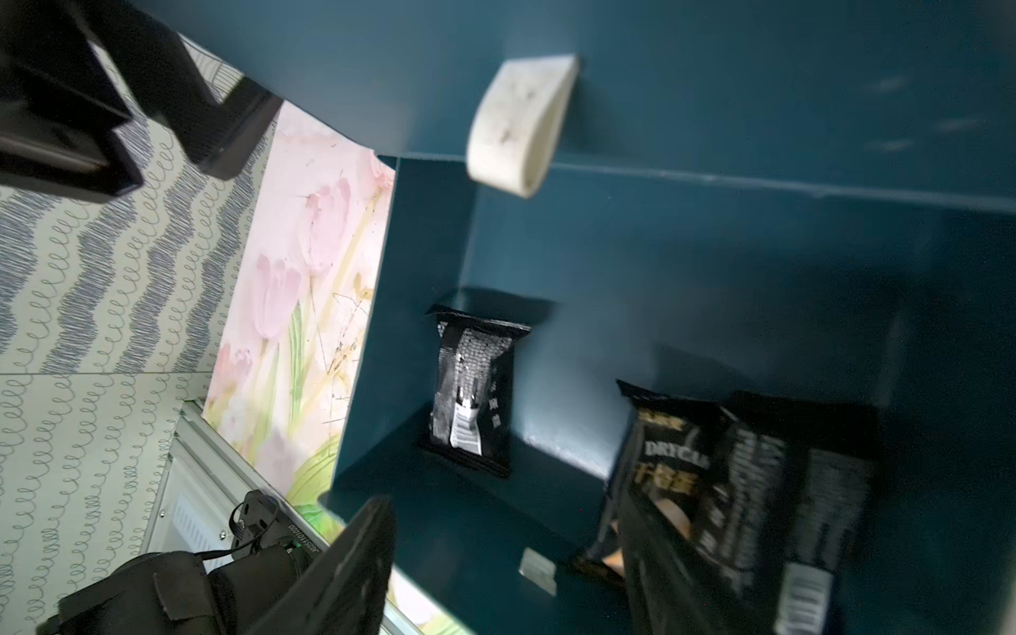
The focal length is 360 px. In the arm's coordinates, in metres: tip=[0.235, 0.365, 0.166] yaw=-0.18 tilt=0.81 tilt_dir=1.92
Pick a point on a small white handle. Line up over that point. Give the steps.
Small white handle: pixel (520, 113)
Spot straight below the gripper: (616, 445)
Gap right in the image ≈ 0.025 m (measured in the arm's xy plane; from this camera angle, the point appears left of the landing spot)
Gap up in the image ≈ 0.074 m
Image right, in the arm's axes = (cos(yaw), sin(yaw)) = (cos(-0.18), sin(-0.18)) = (0.984, -0.179)
Image up, in the arm's axes = (-sin(yaw), cos(yaw)) = (0.179, 0.984)
Move = gap right * image right + gap up * image up = 0.025 * (0.984, -0.179) + 0.074 * (0.179, 0.984) = (0.038, 0.068) m
Target = tip + move = (0.235, 0.365) + (0.038, 0.068) = (0.273, 0.433) m
Distance to move = sqrt(0.038^2 + 0.068^2) = 0.078 m
Lined up before moving (within 0.02 m)? 0.078 >= 0.02, so no
